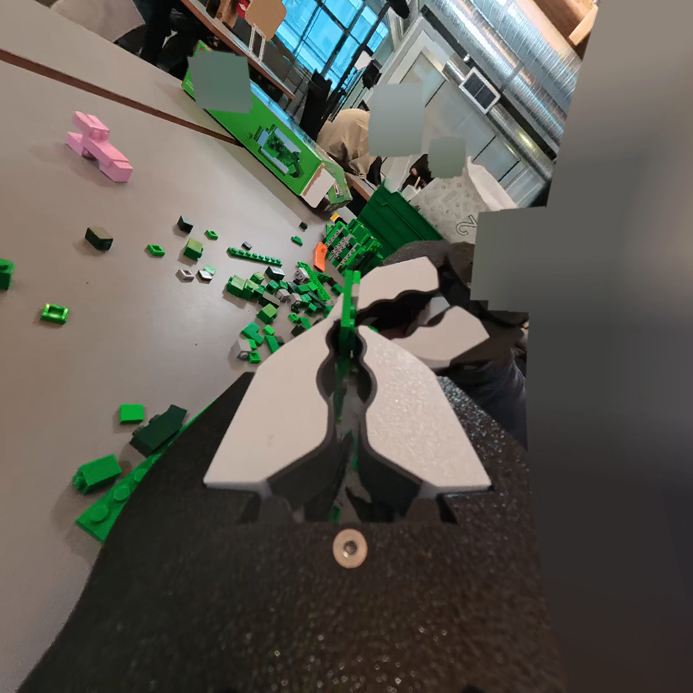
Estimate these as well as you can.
Could you work out the distance between the panel seen at (350, 296) and the green box seen at (270, 142)? Give it in m. Return JSON. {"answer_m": 0.547}
Need depth of the panel seen at (350, 296) from the camera. Give it in m. Return JSON. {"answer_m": 0.118}
what depth is the green box seen at (270, 142) at
Give it in m. Return JSON. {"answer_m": 0.520}
Checking: how far is the spot at pixel (317, 150) from my camera right now? Give it in m. Return JSON. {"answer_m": 0.593}
What depth would a depth sensor at the camera report for the spot at pixel (546, 127)? Give it in m. Return JSON. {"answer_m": 4.167}
Give me the range from the camera to the spot at pixel (320, 208). Give it in m. Return JSON. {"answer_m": 0.563}
Tell me how far into the scene the spot at pixel (332, 45) sits, measured from the camera. Give it in m. Return JSON. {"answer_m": 4.565}
Which one is less deep in the scene, the spot at pixel (146, 202) or the spot at pixel (472, 52)? Return JSON. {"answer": "spot at pixel (146, 202)"}
